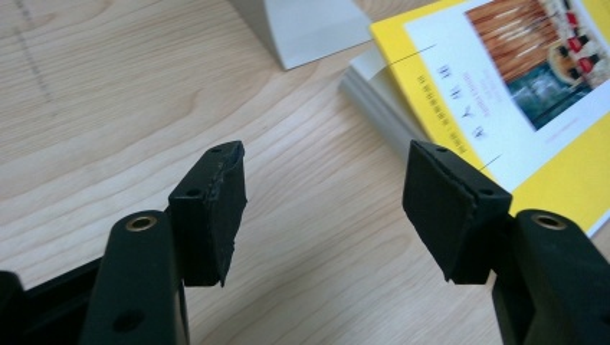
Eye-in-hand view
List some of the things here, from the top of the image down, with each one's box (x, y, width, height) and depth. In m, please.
1. yellow and white book: [371, 0, 239, 236], 0.181 m
2. gray metal bookend: [230, 0, 141, 69], 0.212 m

